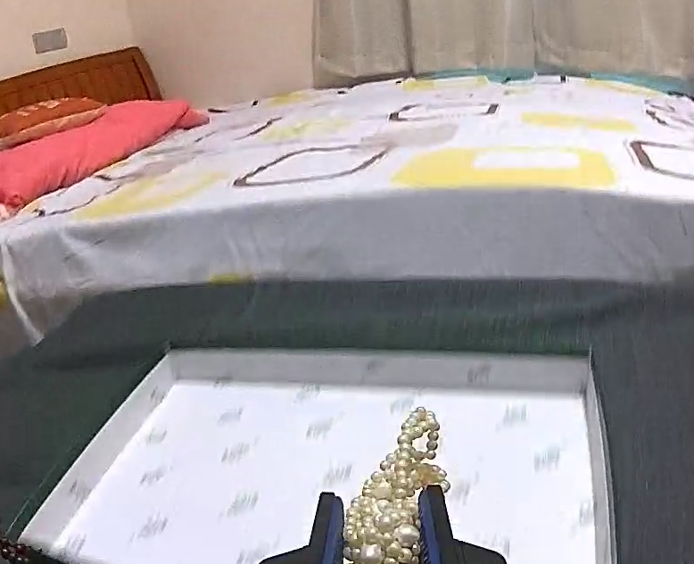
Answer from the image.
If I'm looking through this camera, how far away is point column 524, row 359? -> Approximately 0.34 m
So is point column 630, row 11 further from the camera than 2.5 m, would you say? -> No
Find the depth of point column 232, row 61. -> Approximately 2.13 m
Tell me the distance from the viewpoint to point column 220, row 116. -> Approximately 1.88 m
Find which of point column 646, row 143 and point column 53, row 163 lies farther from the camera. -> Point column 53, row 163
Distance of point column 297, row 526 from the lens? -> Approximately 0.28 m
